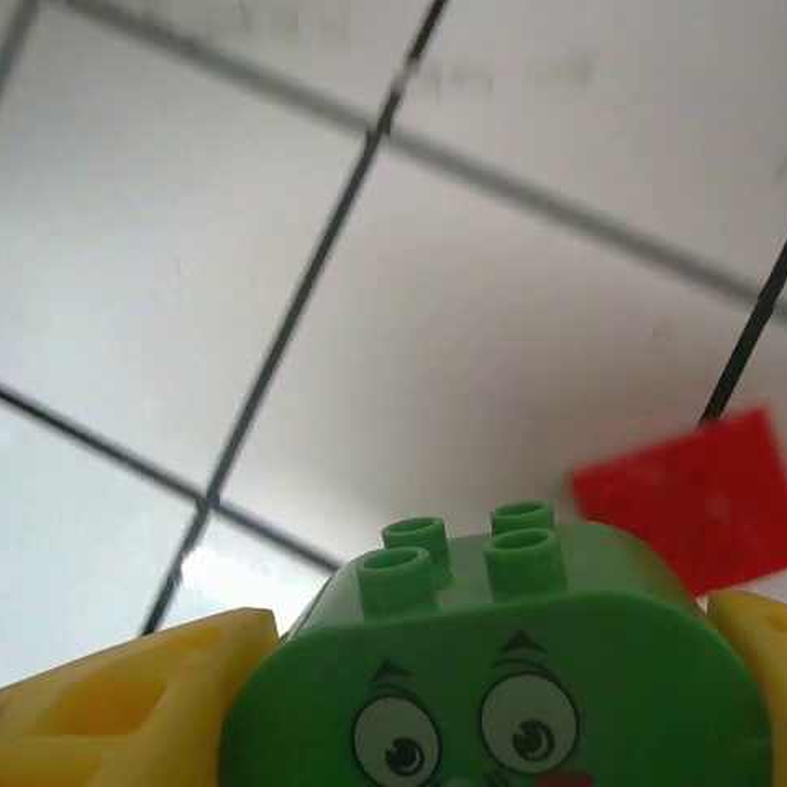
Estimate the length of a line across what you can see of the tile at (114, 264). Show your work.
True span ≈ 9.2 cm
Opposite edges: (49, 404), (203, 76)
Span in the image = √((203 - 49)² + (404 - 76)²) = 362 px
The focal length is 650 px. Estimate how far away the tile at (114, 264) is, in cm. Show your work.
Depth = focal length × true span / span in the image = 650 × 9.2 / 362 = 16.5 cm
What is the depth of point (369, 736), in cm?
7.3
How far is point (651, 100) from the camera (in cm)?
15.0
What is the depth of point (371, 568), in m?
0.085
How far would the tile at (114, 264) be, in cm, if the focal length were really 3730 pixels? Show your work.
Depth = focal length × true span / span in the image = 3730 × 9.2 / 362 = 94.8 cm
